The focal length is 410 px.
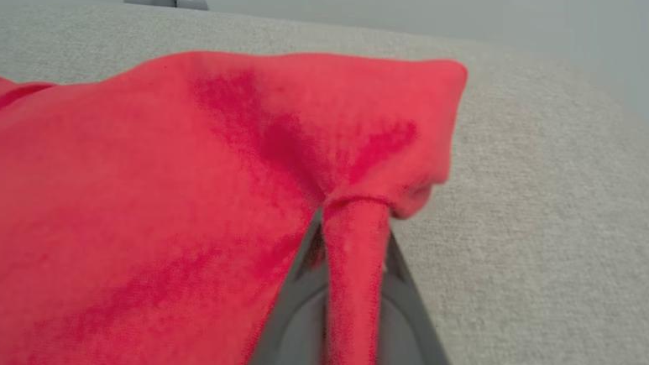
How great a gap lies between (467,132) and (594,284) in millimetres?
99

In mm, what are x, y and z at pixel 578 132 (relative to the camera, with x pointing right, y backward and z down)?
(154, -239, -31)

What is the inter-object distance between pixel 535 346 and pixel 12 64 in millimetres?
275

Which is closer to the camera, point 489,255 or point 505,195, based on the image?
point 489,255

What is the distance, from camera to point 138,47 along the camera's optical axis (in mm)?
242

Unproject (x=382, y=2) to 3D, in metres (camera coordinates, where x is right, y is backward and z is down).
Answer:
(0.077, -0.550, -0.241)

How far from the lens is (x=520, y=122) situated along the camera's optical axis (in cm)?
23.6

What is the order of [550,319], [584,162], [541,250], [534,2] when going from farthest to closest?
[534,2] > [584,162] > [541,250] > [550,319]

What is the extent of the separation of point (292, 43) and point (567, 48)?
0.493m

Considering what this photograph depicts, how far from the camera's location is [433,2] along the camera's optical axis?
543 mm

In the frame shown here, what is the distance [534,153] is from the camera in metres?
0.218

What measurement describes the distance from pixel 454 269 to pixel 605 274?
2.78 inches

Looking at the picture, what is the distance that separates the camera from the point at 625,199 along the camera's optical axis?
202mm

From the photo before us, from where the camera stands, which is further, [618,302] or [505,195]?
[505,195]

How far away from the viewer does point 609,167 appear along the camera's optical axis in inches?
8.60

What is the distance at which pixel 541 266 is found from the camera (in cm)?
16.7

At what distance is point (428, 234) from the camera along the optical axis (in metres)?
0.171

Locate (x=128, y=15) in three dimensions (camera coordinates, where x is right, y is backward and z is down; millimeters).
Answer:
(-126, -271, -107)

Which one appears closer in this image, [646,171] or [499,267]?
[499,267]

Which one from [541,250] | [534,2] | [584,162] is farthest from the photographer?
[534,2]

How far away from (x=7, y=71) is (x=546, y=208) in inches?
10.78

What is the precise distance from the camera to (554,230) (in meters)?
0.181

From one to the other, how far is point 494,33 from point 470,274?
51.1 centimetres
